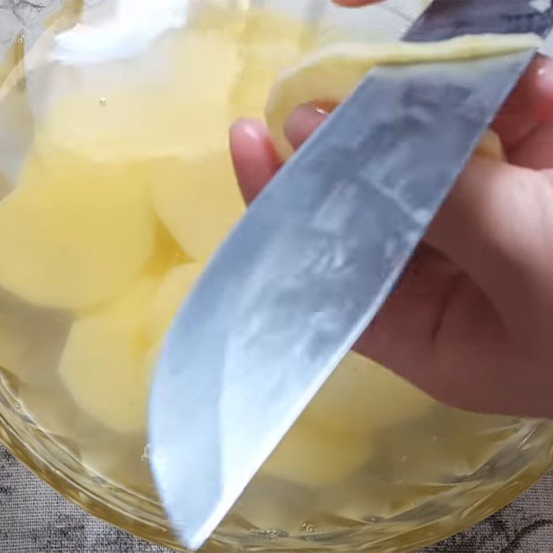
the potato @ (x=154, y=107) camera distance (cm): 40
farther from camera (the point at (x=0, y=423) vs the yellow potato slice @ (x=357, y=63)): point at (x=0, y=423)
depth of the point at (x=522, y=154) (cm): 38
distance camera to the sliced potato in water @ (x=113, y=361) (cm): 39
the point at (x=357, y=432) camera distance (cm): 38
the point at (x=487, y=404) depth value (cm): 37
